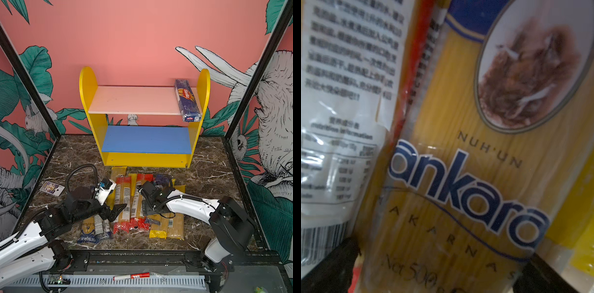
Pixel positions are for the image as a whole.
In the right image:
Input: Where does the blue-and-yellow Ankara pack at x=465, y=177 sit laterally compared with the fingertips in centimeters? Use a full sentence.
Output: To be in line with the blue-and-yellow Ankara pack at x=465, y=177, the fingertips should slide 1.5 centimetres to the right.
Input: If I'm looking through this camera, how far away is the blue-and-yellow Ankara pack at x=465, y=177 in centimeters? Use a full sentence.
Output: From the lens, the blue-and-yellow Ankara pack at x=465, y=177 is about 7.2 centimetres away.
